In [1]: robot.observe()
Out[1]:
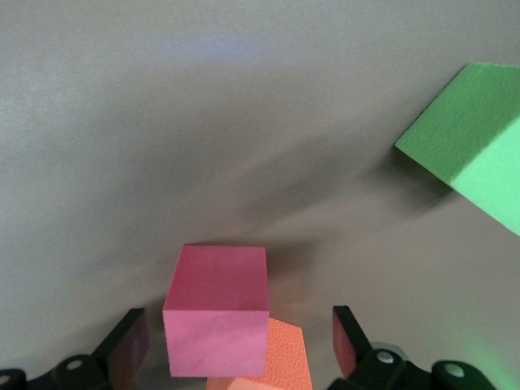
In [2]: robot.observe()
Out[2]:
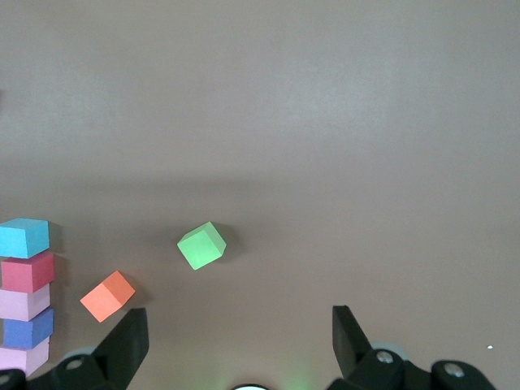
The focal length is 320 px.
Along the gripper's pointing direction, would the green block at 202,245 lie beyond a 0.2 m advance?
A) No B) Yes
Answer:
B)
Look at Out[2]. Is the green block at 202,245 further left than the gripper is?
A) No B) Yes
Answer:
B)
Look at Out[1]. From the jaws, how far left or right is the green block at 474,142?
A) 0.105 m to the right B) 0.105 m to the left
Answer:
A)
